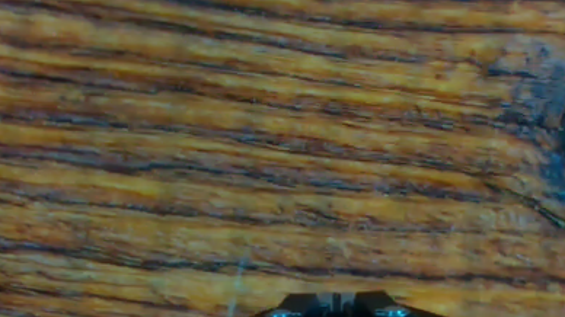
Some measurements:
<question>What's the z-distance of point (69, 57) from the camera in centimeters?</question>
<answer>approximately 34.4 cm</answer>
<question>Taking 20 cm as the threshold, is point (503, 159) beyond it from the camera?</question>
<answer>yes</answer>
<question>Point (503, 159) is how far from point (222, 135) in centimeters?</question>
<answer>approximately 14.6 cm</answer>
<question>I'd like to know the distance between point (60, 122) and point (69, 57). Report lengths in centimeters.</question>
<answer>approximately 3.3 cm</answer>
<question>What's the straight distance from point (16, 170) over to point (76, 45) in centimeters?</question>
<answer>approximately 7.0 cm</answer>
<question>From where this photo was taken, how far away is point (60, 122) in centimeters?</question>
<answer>approximately 34.4 cm</answer>
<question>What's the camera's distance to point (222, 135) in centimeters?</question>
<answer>approximately 34.1 cm</answer>
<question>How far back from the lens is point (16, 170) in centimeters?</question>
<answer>approximately 34.6 cm</answer>
